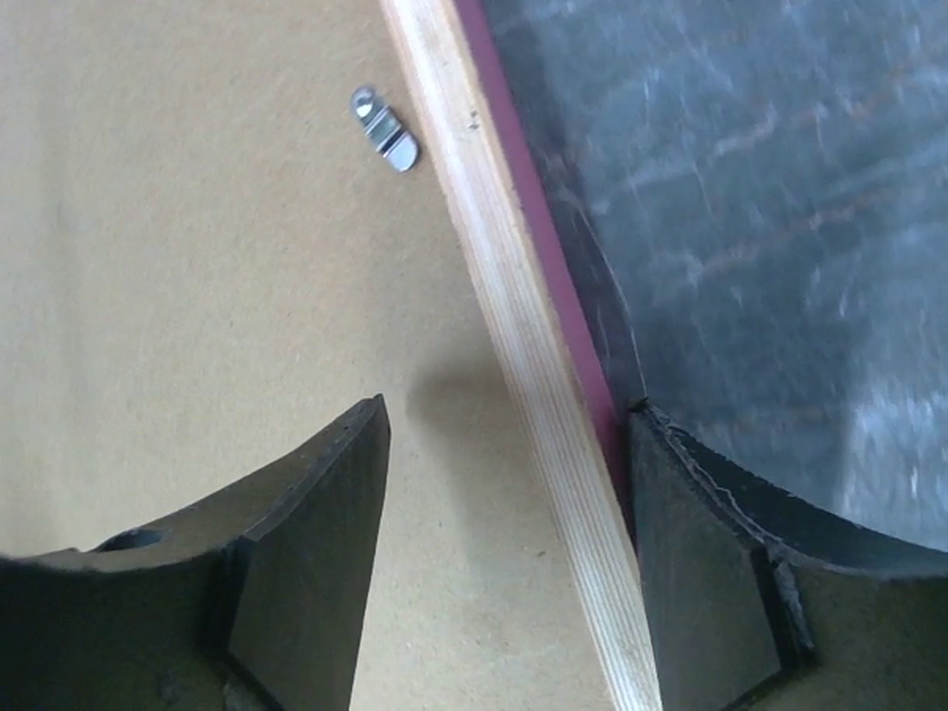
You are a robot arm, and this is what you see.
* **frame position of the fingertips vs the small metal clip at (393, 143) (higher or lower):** lower
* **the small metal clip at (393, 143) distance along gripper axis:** 5.8 cm
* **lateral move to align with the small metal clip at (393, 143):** 2.6 cm to the left
